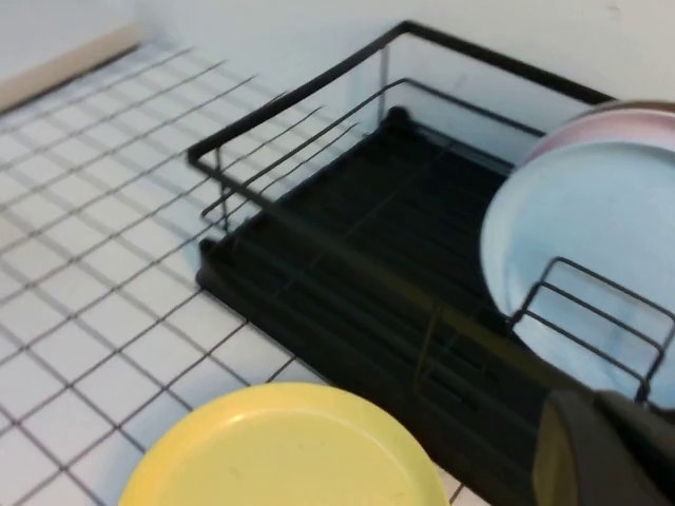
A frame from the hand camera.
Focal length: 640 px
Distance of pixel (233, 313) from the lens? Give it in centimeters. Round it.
49
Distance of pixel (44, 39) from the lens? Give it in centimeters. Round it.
74
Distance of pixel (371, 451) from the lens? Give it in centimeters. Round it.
40
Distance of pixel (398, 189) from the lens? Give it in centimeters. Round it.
59
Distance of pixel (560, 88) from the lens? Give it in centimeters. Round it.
53
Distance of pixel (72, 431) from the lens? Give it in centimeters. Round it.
41
